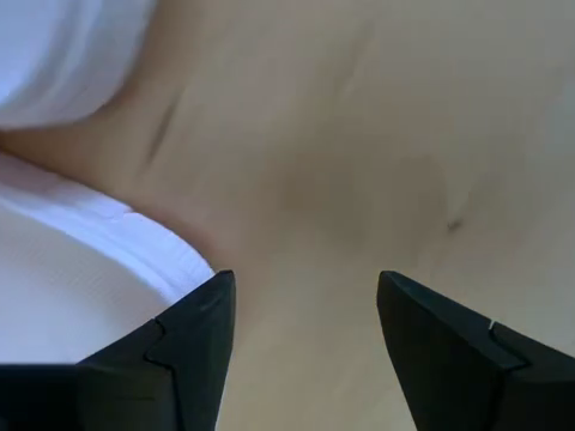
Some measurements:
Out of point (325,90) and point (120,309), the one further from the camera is point (120,309).
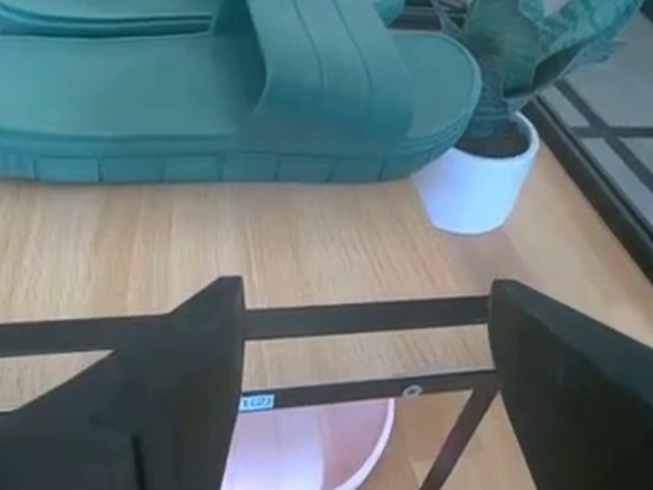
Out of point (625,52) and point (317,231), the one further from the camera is point (625,52).
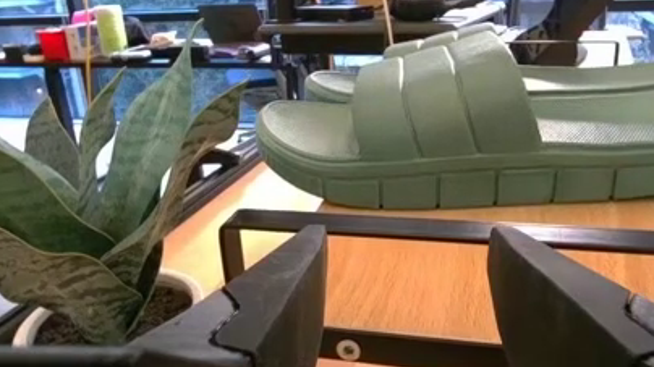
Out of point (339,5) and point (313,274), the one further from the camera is point (339,5).
